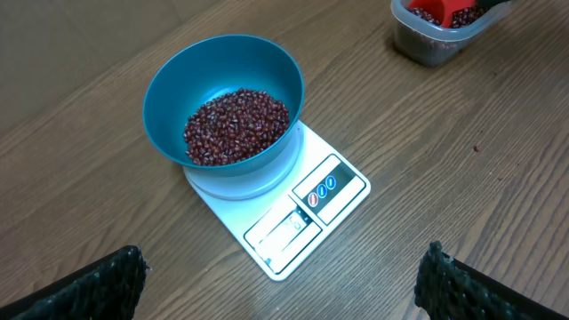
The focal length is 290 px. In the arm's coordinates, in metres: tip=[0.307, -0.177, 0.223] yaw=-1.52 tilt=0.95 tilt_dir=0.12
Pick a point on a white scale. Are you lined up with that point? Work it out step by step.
White scale: pixel (281, 205)
Where the gripper would land, going straight down: (305, 297)
Gap right in the image ~ -0.024 m
Gap up in the image ~ 0.092 m
Image right, in the arm's axes = (cos(yaw), sin(yaw)) = (cos(-1.52), sin(-1.52)) = (0.051, -0.999)
Image up, in the arm's axes = (-sin(yaw), cos(yaw)) = (0.999, 0.051)
Move = gap right * image right + gap up * image up = -0.024 * (0.051, -0.999) + 0.092 * (0.999, 0.051) = (0.091, 0.029) m
New position = tip + move = (0.307, -0.177) + (0.091, 0.029) = (0.398, -0.148) m
Distance to move = sqrt(0.091**2 + 0.029**2) = 0.096 m
Lined up (within 0.02 m)? 0.096 >= 0.02, so no
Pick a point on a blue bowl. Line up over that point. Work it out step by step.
Blue bowl: pixel (229, 62)
Where the gripper would land, going straight down: (305, 297)
Gap right in the image ~ -0.084 m
Gap up in the image ~ 0.258 m
Image right, in the arm's axes = (cos(yaw), sin(yaw)) = (cos(-1.52), sin(-1.52)) = (0.051, -0.999)
Image up, in the arm's axes = (-sin(yaw), cos(yaw)) = (0.999, 0.051)
Move = gap right * image right + gap up * image up = -0.084 * (0.051, -0.999) + 0.258 * (0.999, 0.051) = (0.253, 0.097) m
New position = tip + move = (0.307, -0.177) + (0.253, 0.097) = (0.560, -0.080) m
Distance to move = sqrt(0.253**2 + 0.097**2) = 0.271 m
Lined up before the move (within 0.02 m)? 0.271 >= 0.02, so no
